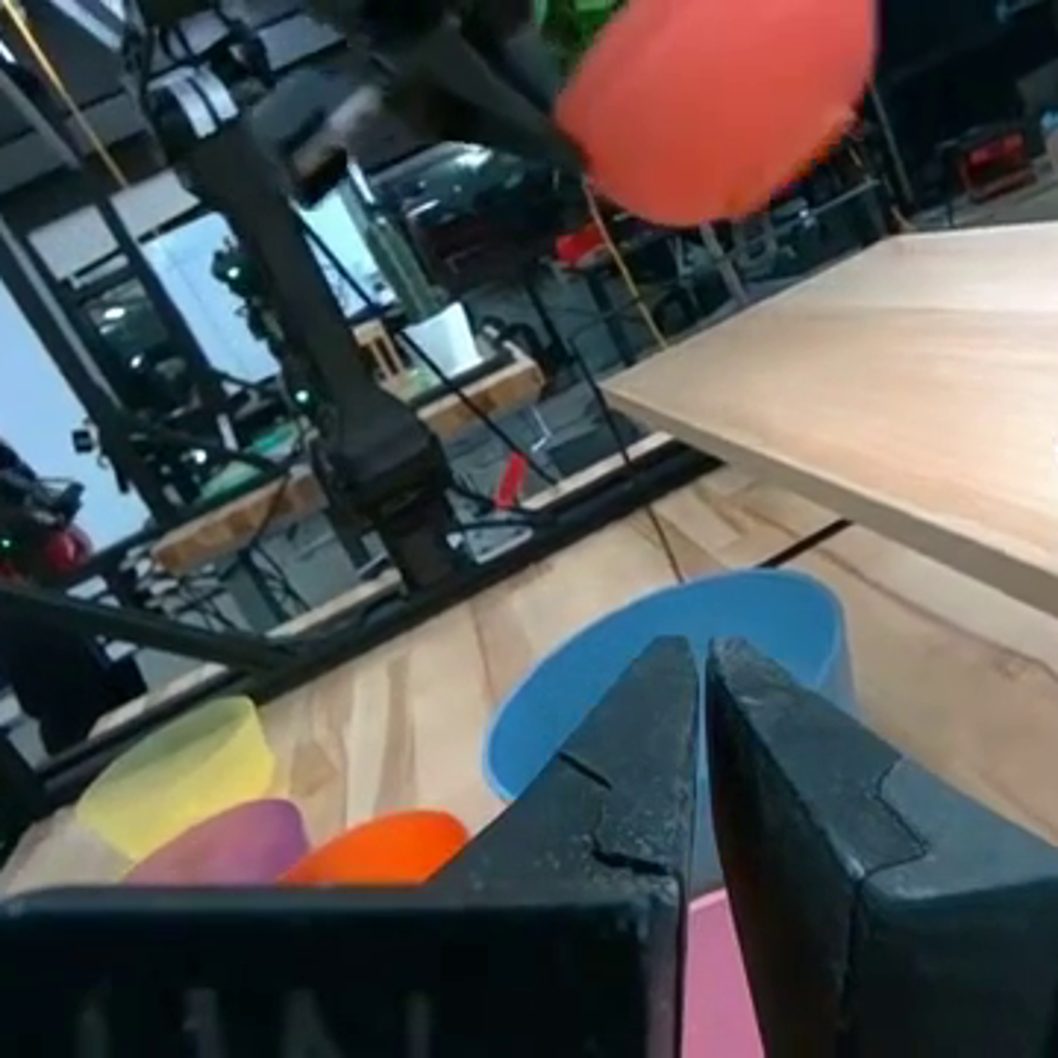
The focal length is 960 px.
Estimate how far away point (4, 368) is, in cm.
251.1
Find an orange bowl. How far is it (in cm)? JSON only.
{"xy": [383, 853], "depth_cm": 41.5}
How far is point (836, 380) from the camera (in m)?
0.340
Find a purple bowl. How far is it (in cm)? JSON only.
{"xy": [248, 841], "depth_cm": 50.0}
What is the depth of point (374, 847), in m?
0.415
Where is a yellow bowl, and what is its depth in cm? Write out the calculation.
Location: (201, 765)
Endpoints: (88, 826), (262, 735)
Size in pixels = √((262 - 88)² + (826 - 735)²) = 196 px
Physical size ≈ 11.7 cm
Depth = focal length · physical size / size in pixels = 960 · 11.7 / 196 = 57.3 cm
